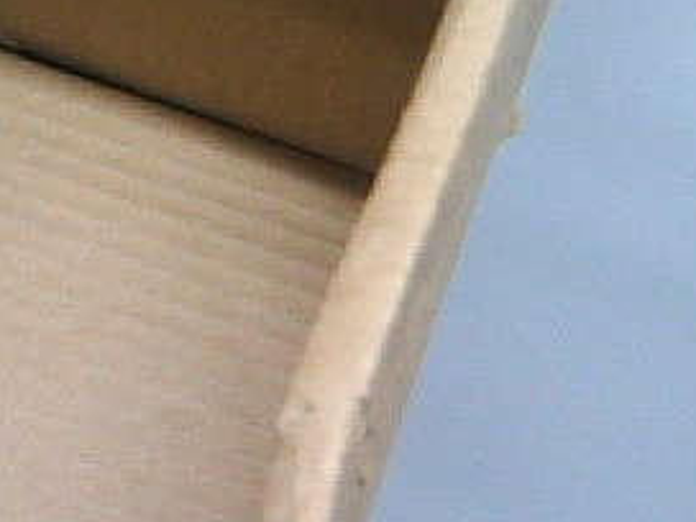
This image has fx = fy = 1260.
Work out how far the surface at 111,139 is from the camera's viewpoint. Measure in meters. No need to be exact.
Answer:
0.33
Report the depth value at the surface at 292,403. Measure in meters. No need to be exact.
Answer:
0.10
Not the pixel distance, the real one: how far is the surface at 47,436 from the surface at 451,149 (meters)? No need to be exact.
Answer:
0.21
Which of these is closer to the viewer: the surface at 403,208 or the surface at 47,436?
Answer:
surface at 403,208
